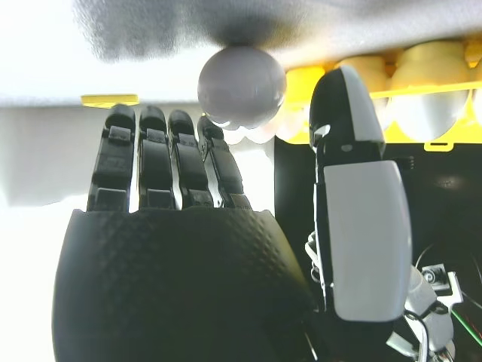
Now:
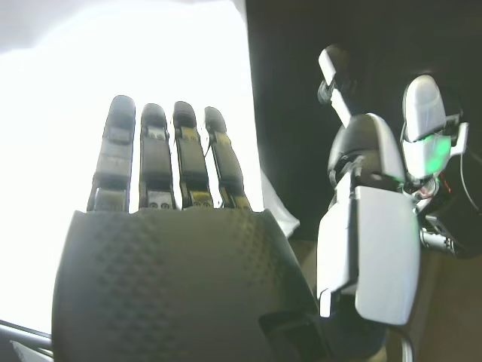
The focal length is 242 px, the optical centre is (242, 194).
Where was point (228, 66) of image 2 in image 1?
[255, 194]
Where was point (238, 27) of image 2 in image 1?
[266, 163]
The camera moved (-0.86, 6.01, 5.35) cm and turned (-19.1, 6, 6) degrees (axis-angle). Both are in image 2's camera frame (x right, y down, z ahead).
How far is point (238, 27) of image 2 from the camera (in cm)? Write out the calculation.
Same point in image 1: (266, 163)
Lens distortion: too large to triangulate
Depth by eye ≈ 41.2 cm
